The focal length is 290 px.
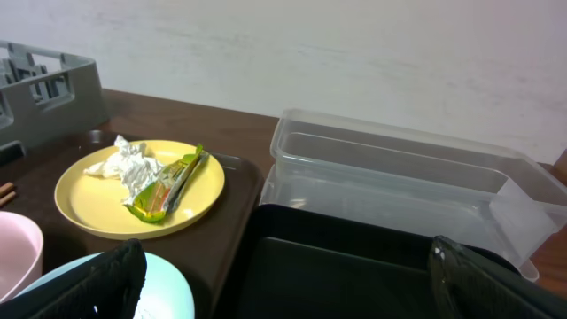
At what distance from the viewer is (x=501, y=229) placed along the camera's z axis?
0.36 metres

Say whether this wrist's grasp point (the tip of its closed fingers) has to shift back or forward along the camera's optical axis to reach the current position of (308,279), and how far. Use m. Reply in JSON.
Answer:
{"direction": "forward", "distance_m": 0.189}

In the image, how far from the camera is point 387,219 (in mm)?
336

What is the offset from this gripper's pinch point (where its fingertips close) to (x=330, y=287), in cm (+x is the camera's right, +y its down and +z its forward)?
(4.9, 9.1, 18.4)

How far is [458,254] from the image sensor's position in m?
0.08

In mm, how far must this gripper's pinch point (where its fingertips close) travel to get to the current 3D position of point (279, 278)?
203

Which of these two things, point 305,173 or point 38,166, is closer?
point 305,173

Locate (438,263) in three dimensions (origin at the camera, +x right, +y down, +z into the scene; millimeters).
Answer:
(48, 32, 87)

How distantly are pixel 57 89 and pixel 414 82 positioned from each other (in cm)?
60.2

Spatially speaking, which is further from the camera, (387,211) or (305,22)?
(305,22)

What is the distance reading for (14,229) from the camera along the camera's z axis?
0.782 ft

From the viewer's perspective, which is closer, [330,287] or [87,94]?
[330,287]

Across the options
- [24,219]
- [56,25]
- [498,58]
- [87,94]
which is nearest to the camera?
[24,219]

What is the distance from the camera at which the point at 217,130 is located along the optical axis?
0.53m

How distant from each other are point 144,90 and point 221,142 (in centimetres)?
25.9

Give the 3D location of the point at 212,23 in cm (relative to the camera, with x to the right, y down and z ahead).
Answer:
(-13.0, -25.5, 54.2)

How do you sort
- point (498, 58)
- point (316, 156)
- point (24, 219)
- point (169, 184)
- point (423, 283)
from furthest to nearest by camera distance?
1. point (498, 58)
2. point (316, 156)
3. point (169, 184)
4. point (423, 283)
5. point (24, 219)

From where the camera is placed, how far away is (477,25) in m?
0.50

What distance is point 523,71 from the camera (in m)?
0.53

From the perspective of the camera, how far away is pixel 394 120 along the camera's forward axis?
60.2 cm

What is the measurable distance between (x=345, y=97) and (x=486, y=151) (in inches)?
10.89

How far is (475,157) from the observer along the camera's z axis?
0.38 m

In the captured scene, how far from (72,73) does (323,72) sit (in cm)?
42.2

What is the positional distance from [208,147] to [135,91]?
0.28 m

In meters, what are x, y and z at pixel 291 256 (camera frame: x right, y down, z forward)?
(0.011, 0.105, 0.305)

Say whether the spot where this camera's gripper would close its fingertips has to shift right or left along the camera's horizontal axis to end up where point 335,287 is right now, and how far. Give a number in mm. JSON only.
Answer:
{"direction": "right", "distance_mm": 53}

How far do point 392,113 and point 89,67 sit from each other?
555 mm
